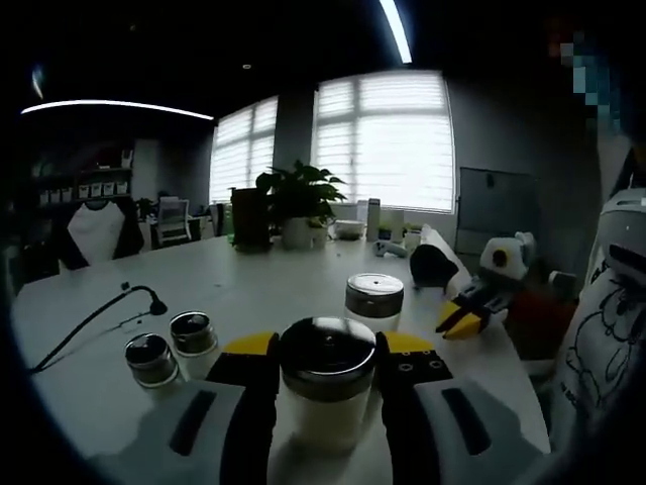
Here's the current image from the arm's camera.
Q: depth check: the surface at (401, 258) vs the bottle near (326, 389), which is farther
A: the surface at (401, 258)
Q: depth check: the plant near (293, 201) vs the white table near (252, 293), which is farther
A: the plant
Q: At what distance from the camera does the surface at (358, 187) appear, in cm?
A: about 246.0 centimetres
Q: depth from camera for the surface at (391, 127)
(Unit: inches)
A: about 85.1 inches
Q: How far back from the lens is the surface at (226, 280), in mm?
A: about 495 millimetres
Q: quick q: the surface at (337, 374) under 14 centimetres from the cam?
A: yes
